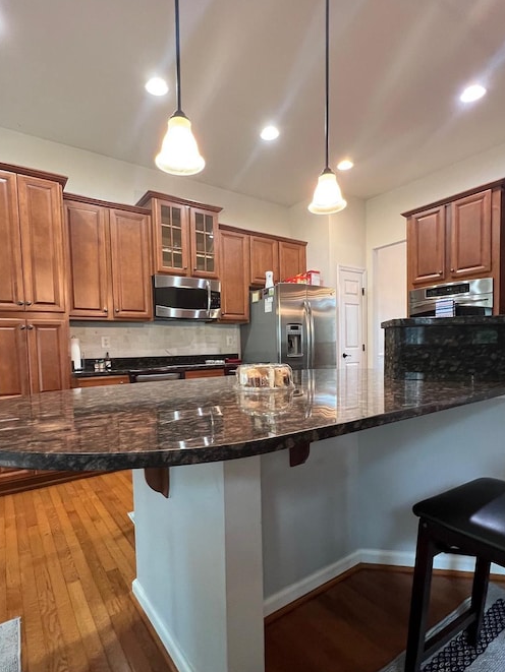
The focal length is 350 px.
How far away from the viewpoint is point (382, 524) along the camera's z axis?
1.58m

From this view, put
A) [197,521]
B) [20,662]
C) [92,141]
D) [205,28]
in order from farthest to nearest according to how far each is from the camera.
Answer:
[92,141] → [205,28] → [20,662] → [197,521]

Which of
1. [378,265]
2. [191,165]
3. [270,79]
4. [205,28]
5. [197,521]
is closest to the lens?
[197,521]

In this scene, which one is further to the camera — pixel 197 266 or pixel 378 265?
pixel 378 265

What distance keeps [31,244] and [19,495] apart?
198 centimetres

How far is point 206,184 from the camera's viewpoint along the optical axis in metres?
4.43

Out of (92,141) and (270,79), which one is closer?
(270,79)

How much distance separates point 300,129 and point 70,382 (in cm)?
309

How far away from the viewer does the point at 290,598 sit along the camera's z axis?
4.35 feet

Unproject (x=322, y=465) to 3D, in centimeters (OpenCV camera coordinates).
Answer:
(29, 54, 141)

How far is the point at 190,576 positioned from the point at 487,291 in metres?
3.72

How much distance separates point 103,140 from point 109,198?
0.51m

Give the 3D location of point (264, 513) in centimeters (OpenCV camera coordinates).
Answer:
(4, 67, 123)

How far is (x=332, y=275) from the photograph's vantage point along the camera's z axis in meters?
4.70

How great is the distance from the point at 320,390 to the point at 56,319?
2535 mm

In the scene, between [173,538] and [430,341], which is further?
[430,341]

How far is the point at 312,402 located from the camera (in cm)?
92

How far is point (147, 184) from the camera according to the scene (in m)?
3.94

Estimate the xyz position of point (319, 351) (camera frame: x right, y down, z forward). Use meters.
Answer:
(0.80, 0.21, 4.24)

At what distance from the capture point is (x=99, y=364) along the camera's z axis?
342 cm

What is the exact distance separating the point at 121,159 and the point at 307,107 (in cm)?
195

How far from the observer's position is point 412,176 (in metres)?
4.47

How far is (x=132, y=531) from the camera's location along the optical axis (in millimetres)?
1906
